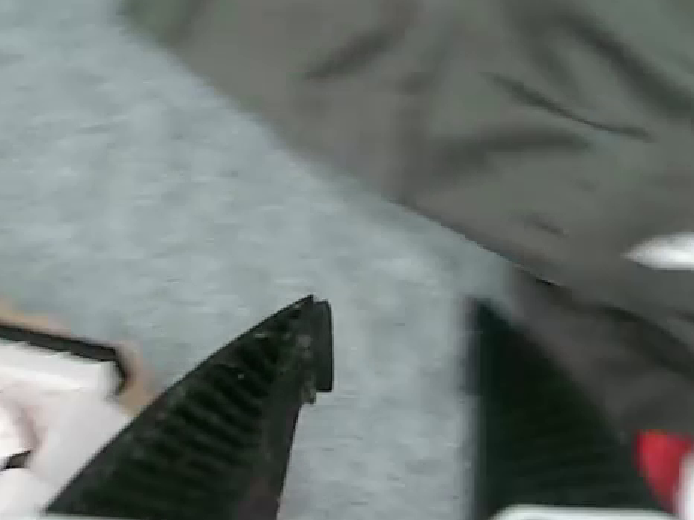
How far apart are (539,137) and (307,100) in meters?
0.08

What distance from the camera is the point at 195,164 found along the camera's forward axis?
9.10 inches

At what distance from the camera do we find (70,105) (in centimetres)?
22.2

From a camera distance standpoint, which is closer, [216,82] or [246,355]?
[246,355]

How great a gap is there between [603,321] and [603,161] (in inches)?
2.40

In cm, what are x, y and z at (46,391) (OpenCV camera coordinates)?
(-10.6, 4.6, 24.6)

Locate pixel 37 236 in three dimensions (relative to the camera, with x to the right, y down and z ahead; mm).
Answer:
(-107, -8, 240)

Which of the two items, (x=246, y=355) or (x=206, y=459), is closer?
(x=206, y=459)

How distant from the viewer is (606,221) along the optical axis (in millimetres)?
244

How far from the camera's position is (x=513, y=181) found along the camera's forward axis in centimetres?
23.7

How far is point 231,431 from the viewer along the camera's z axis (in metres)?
0.10

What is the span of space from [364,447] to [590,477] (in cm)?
20.1

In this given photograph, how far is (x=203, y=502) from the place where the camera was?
86 millimetres

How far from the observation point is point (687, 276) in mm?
240

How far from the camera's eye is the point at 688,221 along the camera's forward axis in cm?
24.4

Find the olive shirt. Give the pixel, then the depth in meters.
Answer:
(501, 75), 0.220 meters

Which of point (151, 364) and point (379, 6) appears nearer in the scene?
point (379, 6)

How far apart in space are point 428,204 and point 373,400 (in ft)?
0.28
